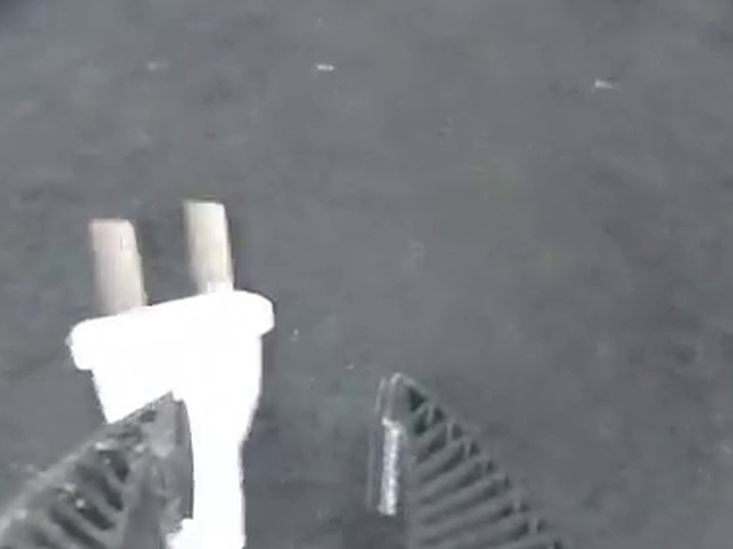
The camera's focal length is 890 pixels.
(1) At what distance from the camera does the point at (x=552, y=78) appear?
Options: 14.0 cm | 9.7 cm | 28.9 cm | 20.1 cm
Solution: 14.0 cm
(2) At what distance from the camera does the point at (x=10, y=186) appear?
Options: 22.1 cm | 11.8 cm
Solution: 11.8 cm
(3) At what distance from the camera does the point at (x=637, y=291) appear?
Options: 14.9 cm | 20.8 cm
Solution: 14.9 cm
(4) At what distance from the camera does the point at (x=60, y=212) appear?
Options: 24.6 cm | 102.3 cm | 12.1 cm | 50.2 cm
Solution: 12.1 cm
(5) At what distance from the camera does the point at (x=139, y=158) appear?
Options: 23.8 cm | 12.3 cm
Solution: 12.3 cm
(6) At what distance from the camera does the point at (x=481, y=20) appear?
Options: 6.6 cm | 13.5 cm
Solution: 13.5 cm
